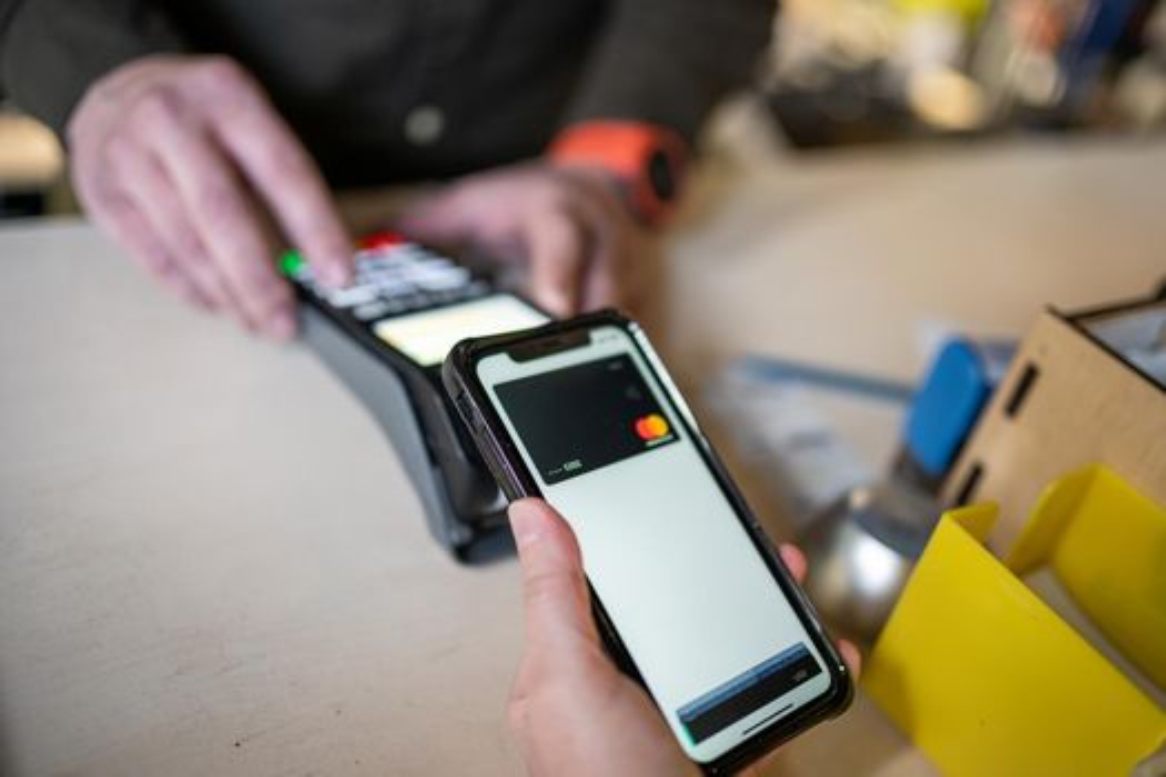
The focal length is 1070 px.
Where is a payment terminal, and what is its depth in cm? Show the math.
Position in the image: (407, 371)
Endpoints: (367, 238), (485, 560)
Size in pixels = √((485 − 367)² + (560 − 238)²) = 343 px
Physical size ≈ 12.7 cm
Distance from the camera = focal length × physical size / size in pixels = 1070 × 12.7 / 343 = 39.6 cm
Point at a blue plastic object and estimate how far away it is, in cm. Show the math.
Position in the image: (951, 400)
Endpoints: (918, 465), (982, 345)
Size in pixels = √((982 − 918)² + (465 − 345)²) = 136 px
Physical size ≈ 5.2 cm
Distance from the camera = focal length × physical size / size in pixels = 1070 × 5.2 / 136 = 40.9 cm
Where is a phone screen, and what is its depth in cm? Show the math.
Position in the image: (660, 540)
Endpoints: (554, 354), (767, 727)
Size in pixels = √((767 − 554)² + (727 − 354)²) = 430 px
Physical size ≈ 13.2 cm
Distance from the camera = focal length × physical size / size in pixels = 1070 × 13.2 / 430 = 32.8 cm
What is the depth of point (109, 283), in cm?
45.8
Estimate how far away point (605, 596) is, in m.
0.312
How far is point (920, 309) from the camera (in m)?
0.548
